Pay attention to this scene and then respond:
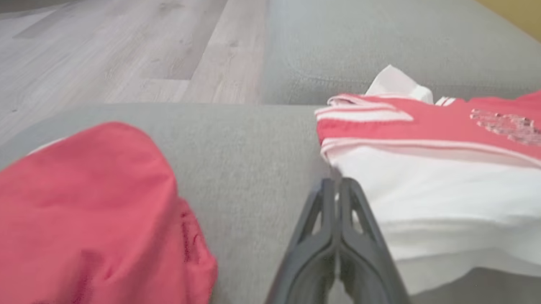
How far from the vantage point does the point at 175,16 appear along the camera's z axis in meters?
1.720

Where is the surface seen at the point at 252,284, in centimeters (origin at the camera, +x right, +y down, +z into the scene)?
(-0.9, 7.2, 19.3)

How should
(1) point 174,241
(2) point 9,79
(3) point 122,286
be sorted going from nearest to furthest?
1. (3) point 122,286
2. (1) point 174,241
3. (2) point 9,79

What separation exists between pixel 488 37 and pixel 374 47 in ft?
0.778

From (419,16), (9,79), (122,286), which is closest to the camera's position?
(122,286)

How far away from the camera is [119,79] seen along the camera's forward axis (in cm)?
121.4

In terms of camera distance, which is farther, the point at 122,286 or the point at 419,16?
the point at 419,16

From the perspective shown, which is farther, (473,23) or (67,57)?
(67,57)

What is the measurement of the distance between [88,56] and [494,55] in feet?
4.272

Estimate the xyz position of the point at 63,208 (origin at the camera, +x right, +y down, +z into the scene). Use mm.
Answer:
(-112, 31, 213)

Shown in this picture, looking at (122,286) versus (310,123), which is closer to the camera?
(122,286)

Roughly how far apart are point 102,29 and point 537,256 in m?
1.719

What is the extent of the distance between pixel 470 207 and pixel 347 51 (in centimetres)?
44.1

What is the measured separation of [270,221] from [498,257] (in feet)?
0.441

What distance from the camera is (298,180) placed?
25.9cm

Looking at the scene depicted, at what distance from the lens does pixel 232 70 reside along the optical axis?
127.1cm

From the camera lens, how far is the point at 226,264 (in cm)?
20.5

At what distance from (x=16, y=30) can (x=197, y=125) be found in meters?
1.573

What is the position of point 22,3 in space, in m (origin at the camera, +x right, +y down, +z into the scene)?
(-1.131, -0.684, 1.808)

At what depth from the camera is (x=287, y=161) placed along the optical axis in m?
0.280

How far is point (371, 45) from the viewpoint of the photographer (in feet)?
1.780

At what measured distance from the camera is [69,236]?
0.612ft

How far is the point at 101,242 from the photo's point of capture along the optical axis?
17.8cm
